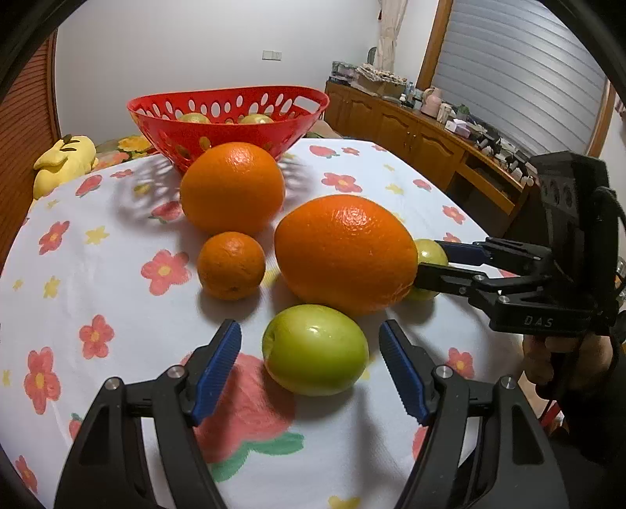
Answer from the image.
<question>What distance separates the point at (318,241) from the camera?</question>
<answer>roughly 12.5 centimeters</answer>
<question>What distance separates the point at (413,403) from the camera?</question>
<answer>roughly 6.7 centimeters</answer>
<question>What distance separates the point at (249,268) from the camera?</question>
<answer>roughly 14.0 centimeters</answer>
